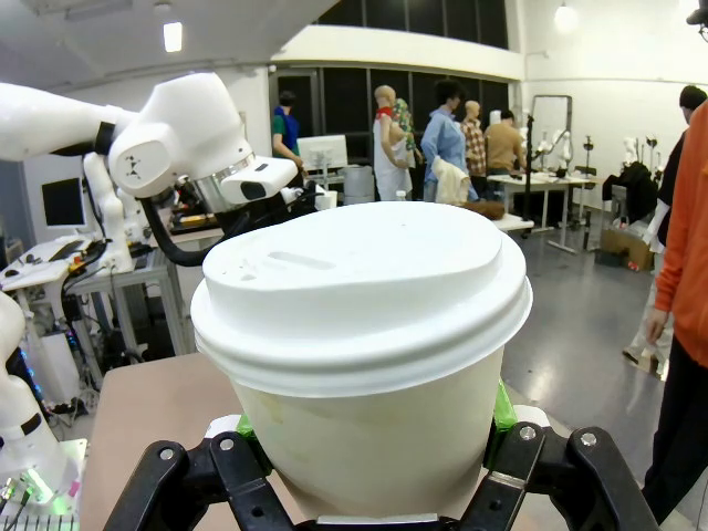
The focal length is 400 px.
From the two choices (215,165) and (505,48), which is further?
(505,48)

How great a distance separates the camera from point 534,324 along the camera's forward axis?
9.213 ft

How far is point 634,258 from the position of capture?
3.794 m

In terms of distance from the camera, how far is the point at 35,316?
5.931 ft

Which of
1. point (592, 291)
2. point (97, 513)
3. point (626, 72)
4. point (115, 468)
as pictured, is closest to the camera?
point (97, 513)

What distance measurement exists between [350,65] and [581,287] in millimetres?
4970

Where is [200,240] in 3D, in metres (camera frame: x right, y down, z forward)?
(-0.752, -0.172, 1.889)

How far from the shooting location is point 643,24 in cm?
400.6

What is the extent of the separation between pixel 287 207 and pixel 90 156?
69.20 inches

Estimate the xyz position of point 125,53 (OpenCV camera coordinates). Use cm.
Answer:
(-278.1, -270.7, 383.4)

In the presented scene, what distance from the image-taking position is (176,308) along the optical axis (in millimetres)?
2101

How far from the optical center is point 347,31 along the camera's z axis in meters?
5.825

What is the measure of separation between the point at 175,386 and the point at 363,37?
667.9 cm

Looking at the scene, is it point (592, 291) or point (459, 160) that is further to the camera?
point (592, 291)

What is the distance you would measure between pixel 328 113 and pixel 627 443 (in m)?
6.086

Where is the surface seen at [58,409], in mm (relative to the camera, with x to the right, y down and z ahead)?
(-1662, 755, 1746)

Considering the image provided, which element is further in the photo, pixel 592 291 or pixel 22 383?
pixel 592 291

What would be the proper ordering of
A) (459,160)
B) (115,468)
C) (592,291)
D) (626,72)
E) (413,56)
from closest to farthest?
(115,468), (459,160), (592,291), (626,72), (413,56)

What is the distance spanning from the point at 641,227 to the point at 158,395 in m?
4.763

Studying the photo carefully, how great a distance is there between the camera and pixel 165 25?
3.107 m

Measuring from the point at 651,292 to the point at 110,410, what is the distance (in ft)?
9.129

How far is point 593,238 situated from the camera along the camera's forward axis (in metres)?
4.819

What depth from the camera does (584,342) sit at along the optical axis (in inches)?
98.05
